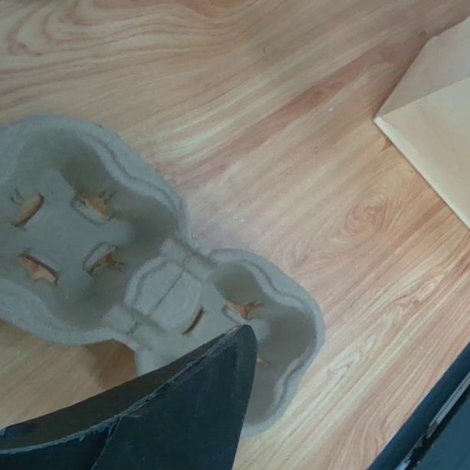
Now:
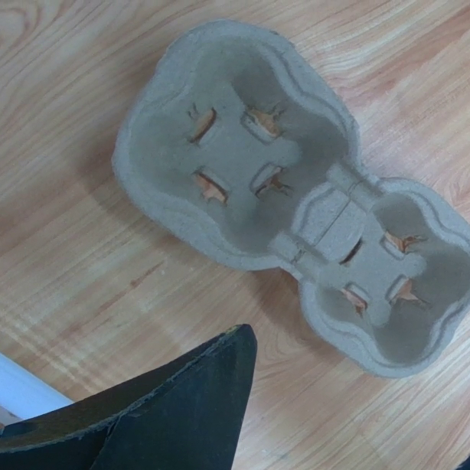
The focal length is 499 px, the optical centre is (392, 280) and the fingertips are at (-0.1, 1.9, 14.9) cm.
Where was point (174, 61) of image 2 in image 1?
out of view
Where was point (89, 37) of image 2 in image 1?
out of view
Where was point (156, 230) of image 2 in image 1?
out of view
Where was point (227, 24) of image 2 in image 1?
[50, 117]
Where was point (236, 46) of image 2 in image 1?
[60, 137]
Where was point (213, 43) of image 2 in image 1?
[35, 134]
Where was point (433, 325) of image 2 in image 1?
[277, 383]
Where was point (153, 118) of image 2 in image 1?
out of view
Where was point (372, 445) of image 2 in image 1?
out of view
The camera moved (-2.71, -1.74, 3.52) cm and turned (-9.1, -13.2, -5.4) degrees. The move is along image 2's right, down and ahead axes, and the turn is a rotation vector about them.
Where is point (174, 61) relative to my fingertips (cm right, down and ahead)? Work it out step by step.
Match in image 1: out of view, so can't triangulate
Depth: about 21.7 cm
Right of the camera = (x - centre x) * depth / focal length = (174 - 392) * 21.7 / 499 = -9.5 cm
Down from the camera = (y - centre y) * depth / focal length = (61 - 280) * 21.7 / 499 = -9.5 cm
Offset = (right, down, depth) - fingertips = (-9.5, -9.5, 21.7) - (-0.1, 1.9, 14.9) = (-9.4, -11.4, 6.8) cm
Would closing now pinch that exact spot? no
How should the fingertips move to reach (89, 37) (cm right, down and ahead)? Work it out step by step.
Match in image 1: out of view, so can't triangulate
Depth: about 24.3 cm
Right of the camera: about -15.0 cm
Down from the camera: about -12.0 cm
Offset = (right, down, depth) - fingertips = (-15.0, -12.0, 24.3) - (-0.1, 1.9, 14.9) = (-14.9, -13.9, 9.4) cm
Would closing now pinch that exact spot? no
